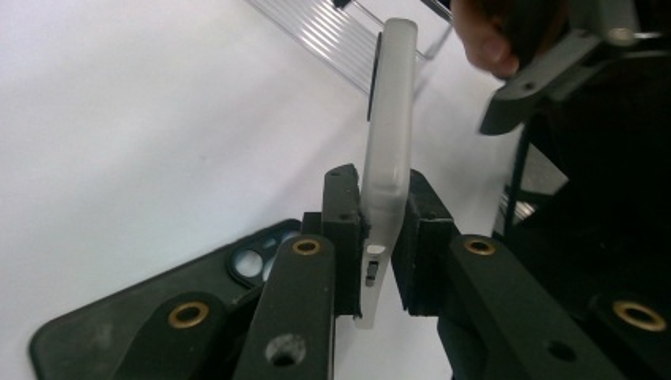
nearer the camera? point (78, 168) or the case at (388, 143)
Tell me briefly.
Closer: the case at (388, 143)
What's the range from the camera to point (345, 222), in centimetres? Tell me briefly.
Roughly 8.0 cm from the viewpoint.
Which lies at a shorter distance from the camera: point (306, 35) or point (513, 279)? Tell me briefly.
Point (513, 279), by the look of it.
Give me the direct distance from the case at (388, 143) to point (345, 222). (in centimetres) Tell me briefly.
My estimate is 2.4 cm.
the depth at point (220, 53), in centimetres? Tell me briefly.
About 30.1 cm.
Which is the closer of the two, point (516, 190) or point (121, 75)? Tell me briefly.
Point (121, 75), it seems.
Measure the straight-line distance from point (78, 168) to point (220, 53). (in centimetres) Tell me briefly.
Around 15.0 cm.
